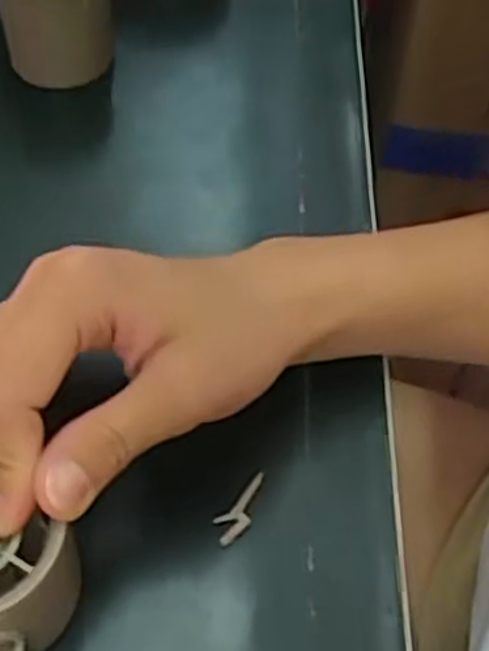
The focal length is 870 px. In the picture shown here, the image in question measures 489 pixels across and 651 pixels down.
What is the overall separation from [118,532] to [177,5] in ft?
0.86

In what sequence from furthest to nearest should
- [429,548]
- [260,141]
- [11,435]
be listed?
[429,548] > [260,141] > [11,435]

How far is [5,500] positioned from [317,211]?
21.7 cm

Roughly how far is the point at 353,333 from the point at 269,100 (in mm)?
158

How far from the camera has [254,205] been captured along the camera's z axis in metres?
0.40

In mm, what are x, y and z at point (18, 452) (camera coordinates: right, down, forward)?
(-60, 34, 224)

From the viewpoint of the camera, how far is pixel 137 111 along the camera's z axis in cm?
40.0

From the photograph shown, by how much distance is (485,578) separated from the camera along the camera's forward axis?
0.44 metres

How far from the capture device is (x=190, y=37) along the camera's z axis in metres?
0.42

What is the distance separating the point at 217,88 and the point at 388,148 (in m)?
0.19

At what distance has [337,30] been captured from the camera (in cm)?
43.8

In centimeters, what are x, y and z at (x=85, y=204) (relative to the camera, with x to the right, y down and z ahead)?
(-7.5, -5.6, 40.8)

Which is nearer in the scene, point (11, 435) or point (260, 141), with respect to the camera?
point (11, 435)

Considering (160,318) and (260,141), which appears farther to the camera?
(260,141)

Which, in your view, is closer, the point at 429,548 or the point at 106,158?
the point at 106,158

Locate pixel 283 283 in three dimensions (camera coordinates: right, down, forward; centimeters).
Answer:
(1.1, -1.3, 27.5)

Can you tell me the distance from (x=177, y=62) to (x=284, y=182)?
7.6cm

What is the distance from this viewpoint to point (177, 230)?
40.2 cm

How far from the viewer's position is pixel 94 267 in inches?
9.33

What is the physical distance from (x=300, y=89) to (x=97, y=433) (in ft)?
0.77

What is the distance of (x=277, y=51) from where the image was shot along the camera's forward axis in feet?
1.39

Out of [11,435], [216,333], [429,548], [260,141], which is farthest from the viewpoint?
[429,548]

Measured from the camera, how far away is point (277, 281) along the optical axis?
27.4 cm
